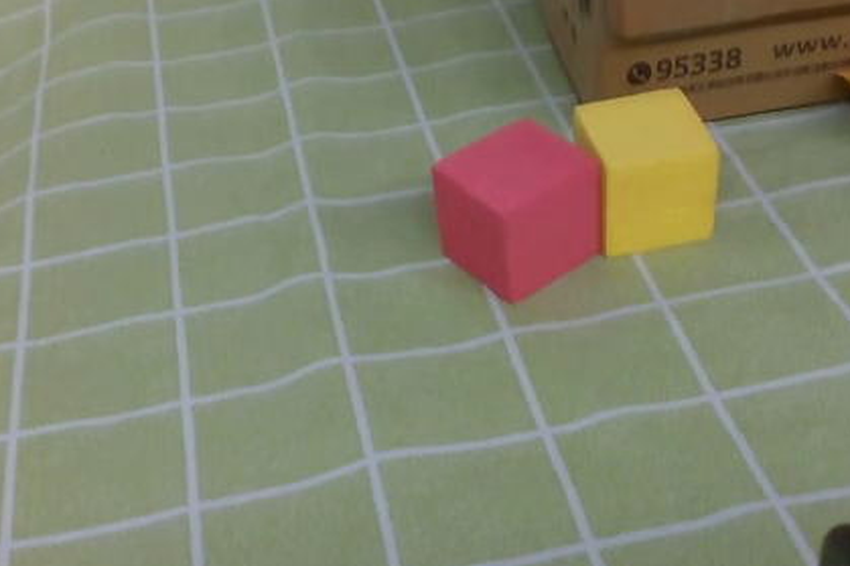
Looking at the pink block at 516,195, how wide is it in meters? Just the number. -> 0.058
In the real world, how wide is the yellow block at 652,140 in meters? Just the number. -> 0.037
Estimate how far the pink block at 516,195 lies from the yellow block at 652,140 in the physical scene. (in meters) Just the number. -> 0.050
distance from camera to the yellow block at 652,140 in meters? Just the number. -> 0.388
